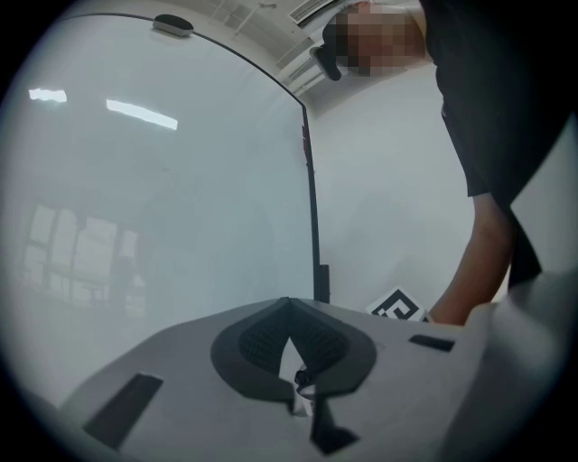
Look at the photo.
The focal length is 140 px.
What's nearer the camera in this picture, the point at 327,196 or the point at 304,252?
The point at 304,252
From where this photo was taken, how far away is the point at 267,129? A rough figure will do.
Roughly 0.25 m
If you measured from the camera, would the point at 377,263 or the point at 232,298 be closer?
The point at 232,298
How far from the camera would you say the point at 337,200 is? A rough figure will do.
Roughly 0.87 m
